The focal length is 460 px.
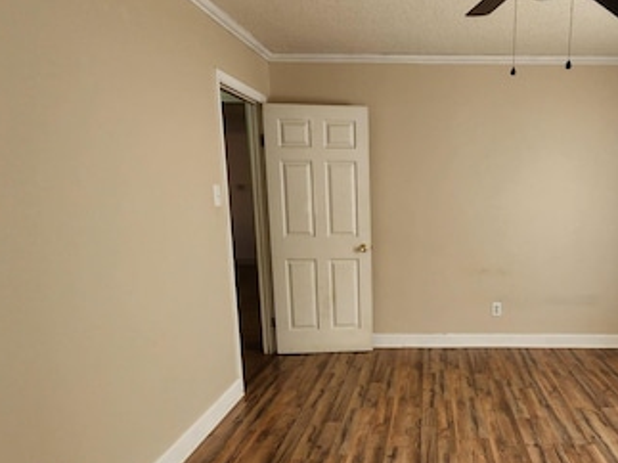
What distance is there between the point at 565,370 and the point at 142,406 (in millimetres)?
2928

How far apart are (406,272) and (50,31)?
2902 millimetres

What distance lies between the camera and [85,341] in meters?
1.97

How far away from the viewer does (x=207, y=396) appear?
114 inches

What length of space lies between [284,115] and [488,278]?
2178 millimetres

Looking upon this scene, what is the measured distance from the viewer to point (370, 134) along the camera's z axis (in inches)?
161

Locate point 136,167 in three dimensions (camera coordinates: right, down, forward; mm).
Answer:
(-709, -250, 2390)

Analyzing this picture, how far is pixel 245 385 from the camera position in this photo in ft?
11.6

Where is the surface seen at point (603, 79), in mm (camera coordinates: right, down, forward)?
(2443, -1261, 3587)

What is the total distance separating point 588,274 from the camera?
12.1 ft

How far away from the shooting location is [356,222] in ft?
13.1

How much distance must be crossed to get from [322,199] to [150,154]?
1.74 metres

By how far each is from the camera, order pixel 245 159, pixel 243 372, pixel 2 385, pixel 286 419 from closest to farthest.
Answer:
1. pixel 2 385
2. pixel 286 419
3. pixel 243 372
4. pixel 245 159

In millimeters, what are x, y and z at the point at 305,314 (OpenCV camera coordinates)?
(11, 751, 4108)

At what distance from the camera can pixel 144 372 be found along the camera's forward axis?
232cm

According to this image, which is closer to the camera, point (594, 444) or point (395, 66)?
point (594, 444)

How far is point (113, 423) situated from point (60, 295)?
61cm

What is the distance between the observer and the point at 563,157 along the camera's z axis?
3.70 m

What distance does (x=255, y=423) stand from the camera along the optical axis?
2.88 m

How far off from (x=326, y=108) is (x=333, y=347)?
6.54ft

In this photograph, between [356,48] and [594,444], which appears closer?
[594,444]

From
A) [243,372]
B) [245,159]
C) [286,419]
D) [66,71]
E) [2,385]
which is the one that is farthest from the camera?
[245,159]

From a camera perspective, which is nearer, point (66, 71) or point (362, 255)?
point (66, 71)
